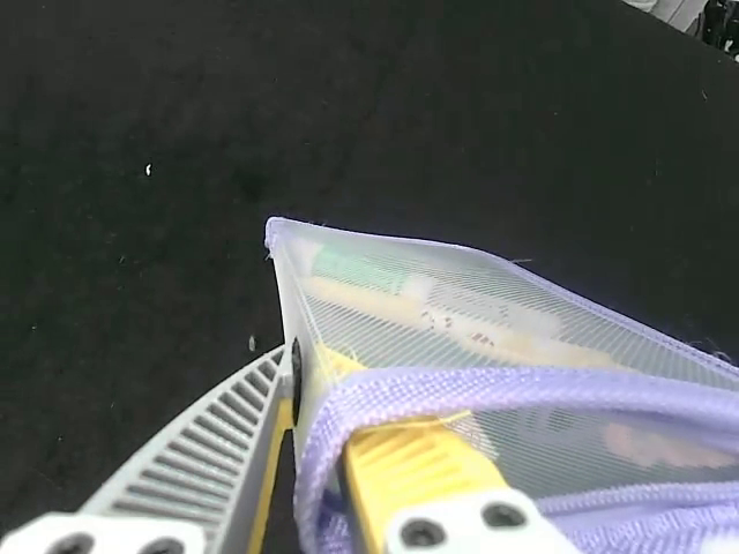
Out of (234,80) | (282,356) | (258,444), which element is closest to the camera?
(258,444)

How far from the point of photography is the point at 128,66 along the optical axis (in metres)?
0.30

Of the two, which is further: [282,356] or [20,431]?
[20,431]

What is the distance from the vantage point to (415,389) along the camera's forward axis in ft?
0.33

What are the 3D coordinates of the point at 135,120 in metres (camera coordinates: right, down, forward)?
(-0.125, -0.085, 0.298)

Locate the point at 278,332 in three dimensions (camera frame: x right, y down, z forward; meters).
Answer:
(-0.042, 0.033, 0.283)

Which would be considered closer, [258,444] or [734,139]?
[258,444]

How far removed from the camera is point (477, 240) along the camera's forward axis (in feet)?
1.02

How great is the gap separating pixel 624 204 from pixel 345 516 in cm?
29.9

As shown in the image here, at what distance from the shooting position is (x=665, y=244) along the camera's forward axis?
327 mm

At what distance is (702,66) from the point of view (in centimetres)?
36.2

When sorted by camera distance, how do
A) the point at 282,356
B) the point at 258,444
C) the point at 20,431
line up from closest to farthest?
the point at 258,444 < the point at 282,356 < the point at 20,431

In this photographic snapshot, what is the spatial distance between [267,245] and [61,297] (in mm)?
107

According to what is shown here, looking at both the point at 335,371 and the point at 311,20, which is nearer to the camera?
the point at 335,371

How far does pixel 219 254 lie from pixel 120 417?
0.10m

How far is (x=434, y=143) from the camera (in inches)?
12.70

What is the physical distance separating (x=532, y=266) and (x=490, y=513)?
0.834 ft

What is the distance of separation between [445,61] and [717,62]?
197 millimetres

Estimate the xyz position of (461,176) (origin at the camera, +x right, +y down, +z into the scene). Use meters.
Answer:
(0.064, -0.058, 0.320)

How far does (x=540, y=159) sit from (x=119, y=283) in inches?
10.12

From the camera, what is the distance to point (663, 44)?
0.36 metres

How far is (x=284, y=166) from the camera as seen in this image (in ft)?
1.00

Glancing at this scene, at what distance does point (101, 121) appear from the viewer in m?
0.29
